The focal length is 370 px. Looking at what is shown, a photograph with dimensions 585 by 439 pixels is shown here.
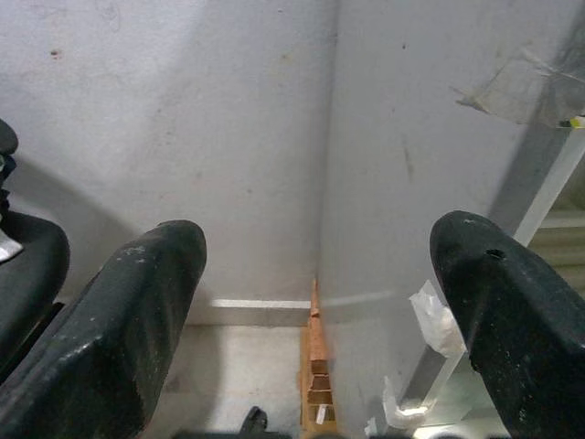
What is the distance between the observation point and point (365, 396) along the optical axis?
39.1 centimetres

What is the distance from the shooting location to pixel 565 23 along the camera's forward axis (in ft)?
0.387

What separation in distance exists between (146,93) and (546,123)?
0.578m

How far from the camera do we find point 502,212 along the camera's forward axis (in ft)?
0.524

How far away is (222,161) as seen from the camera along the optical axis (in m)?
0.658

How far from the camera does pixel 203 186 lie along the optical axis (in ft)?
2.267

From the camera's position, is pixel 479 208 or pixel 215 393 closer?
pixel 479 208

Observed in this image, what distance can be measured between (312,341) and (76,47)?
635 millimetres

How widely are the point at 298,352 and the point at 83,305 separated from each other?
2.927ft

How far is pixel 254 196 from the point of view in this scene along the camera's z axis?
0.705 meters

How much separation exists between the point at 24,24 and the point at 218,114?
0.945 ft

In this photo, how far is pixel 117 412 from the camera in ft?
0.203

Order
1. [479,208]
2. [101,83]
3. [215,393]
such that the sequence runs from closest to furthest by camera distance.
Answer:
[479,208] < [101,83] < [215,393]

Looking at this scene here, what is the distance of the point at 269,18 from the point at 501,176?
0.460 metres

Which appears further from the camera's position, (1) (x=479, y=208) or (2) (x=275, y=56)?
(2) (x=275, y=56)

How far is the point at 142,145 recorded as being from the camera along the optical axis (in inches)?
25.13

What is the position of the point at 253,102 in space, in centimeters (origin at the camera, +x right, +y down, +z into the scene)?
(-6.4, -18.9, 58.8)

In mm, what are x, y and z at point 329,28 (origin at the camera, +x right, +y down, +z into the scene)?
(50, -270, 514)

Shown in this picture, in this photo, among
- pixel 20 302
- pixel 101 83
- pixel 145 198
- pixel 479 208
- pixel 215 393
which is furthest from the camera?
pixel 215 393

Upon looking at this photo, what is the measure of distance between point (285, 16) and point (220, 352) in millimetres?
734

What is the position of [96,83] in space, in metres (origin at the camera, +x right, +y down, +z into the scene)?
(-0.306, -0.214, 0.570)

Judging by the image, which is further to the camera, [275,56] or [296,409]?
[296,409]

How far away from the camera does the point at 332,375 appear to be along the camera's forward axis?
61.6 cm
